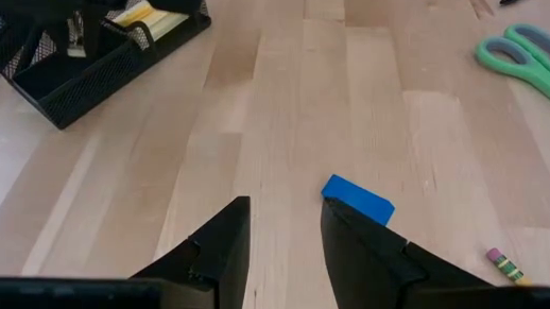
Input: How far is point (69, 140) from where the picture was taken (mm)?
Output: Roughly 303 mm from the viewpoint.
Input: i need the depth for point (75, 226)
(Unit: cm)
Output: That's 25.1 cm.
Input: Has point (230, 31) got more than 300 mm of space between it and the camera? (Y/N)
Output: Y
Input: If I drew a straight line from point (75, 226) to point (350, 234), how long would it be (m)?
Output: Straight line: 0.242 m.
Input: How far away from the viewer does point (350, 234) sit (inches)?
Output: Point (350, 234) sits about 3.2 in away.
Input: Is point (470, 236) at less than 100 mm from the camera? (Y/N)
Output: N
